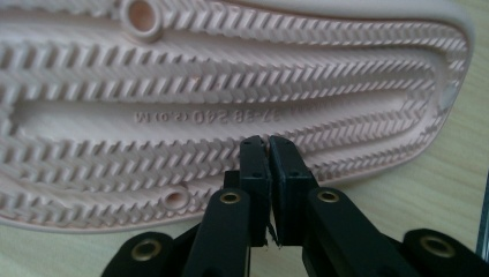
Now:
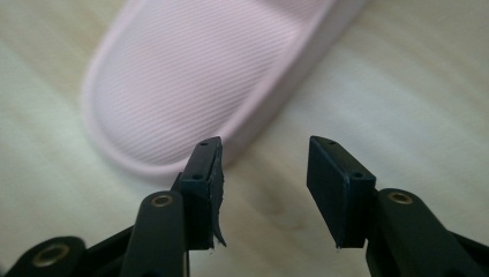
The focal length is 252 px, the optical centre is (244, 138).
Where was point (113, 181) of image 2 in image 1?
out of view
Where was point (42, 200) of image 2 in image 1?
out of view
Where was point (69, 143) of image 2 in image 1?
out of view
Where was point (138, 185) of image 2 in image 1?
out of view
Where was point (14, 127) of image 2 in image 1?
out of view
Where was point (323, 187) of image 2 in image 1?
on the gripper
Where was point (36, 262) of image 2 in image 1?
on the gripper
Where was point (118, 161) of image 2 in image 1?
out of view
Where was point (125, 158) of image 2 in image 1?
out of view
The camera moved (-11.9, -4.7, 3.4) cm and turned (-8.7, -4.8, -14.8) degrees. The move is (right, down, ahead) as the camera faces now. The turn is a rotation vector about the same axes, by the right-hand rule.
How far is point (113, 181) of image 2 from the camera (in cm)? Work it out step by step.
In image 1: out of view, so can't triangulate
Depth by eye ≈ 13.5 cm
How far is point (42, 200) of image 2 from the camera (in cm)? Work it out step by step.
In image 1: out of view, so can't triangulate
Depth by eye ≈ 13.3 cm
